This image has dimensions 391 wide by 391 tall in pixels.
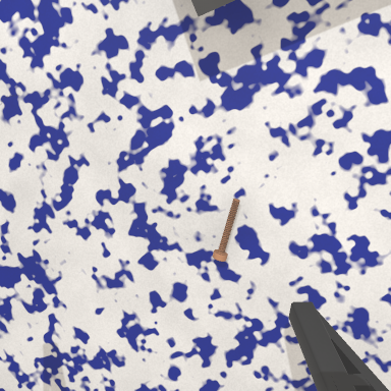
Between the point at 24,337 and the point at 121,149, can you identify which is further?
the point at 24,337

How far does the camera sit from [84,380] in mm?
168

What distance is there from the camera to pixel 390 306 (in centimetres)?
14.3

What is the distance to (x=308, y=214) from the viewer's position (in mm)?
141

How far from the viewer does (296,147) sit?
137 mm

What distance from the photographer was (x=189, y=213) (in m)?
0.147

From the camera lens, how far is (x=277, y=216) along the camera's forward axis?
5.60 inches

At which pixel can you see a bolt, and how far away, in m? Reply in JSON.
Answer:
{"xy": [227, 231], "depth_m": 0.142}

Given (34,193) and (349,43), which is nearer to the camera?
(349,43)

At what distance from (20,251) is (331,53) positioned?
0.494 feet

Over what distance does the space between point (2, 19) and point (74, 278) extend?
112 millimetres

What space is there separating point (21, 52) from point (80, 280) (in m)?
0.100

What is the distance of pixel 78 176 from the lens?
0.494 feet

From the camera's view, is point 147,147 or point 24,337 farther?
point 24,337

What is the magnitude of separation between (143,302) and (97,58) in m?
0.103

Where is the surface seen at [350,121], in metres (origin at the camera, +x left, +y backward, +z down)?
(-0.055, -0.133, -0.026)

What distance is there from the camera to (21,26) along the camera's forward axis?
14.3cm

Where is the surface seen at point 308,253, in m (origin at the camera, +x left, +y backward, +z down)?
(-0.043, -0.143, 0.022)
